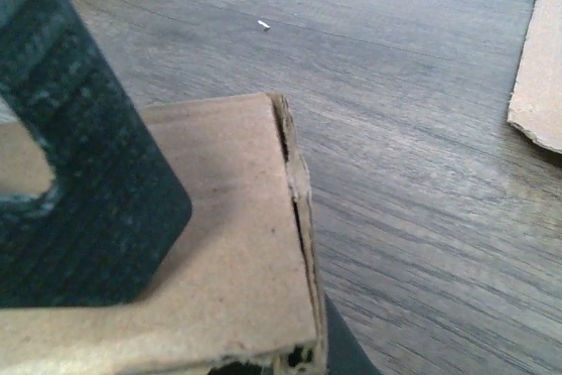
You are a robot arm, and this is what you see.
alignment move for the box located at [234, 293]? Measure in centimetres. Round it. Left by 1 cm / up by 4 cm
Say the depth of the box located at [234, 293]. Measure in centimetres. Round it. Around 5 cm
